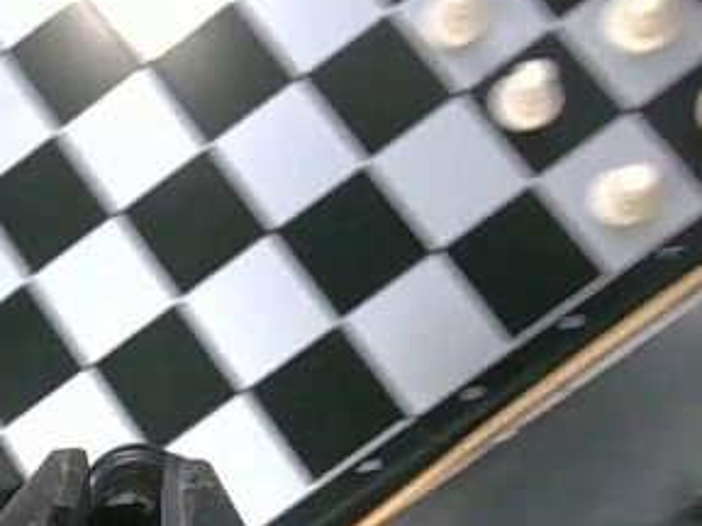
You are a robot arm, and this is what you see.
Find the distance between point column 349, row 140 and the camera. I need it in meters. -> Roughly 0.302m.
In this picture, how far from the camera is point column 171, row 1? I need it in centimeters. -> 31.3cm.
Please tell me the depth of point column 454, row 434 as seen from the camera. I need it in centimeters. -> Roughly 28.5cm from the viewpoint.
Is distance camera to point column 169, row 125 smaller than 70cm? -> yes
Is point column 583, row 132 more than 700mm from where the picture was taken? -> no
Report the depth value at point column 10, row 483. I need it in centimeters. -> Maybe 28.5cm.
